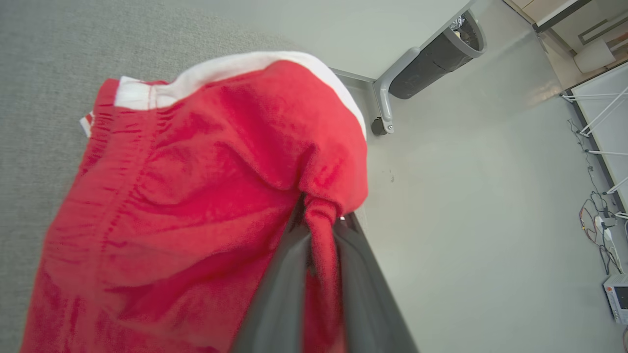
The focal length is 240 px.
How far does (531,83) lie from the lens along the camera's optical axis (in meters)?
2.003

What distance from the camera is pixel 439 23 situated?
649mm

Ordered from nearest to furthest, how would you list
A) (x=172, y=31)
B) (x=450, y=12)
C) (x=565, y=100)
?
1. (x=172, y=31)
2. (x=450, y=12)
3. (x=565, y=100)

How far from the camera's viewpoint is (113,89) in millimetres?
166

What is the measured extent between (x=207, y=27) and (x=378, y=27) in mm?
528

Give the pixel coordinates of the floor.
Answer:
(466,220)

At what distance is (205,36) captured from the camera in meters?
0.244

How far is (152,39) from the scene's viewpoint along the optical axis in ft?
0.693

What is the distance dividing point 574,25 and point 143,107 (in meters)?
4.650

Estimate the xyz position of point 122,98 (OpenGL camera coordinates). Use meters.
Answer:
(-0.131, 0.053, -0.162)

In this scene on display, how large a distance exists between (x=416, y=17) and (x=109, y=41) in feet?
2.225

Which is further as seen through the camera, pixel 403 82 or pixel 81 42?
pixel 403 82

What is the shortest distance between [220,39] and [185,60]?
0.053 meters

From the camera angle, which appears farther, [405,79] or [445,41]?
[405,79]

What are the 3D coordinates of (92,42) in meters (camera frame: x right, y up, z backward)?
(-0.176, 0.106, -0.183)

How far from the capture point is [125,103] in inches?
6.30

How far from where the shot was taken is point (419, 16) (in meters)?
0.616

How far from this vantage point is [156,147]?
0.149 metres
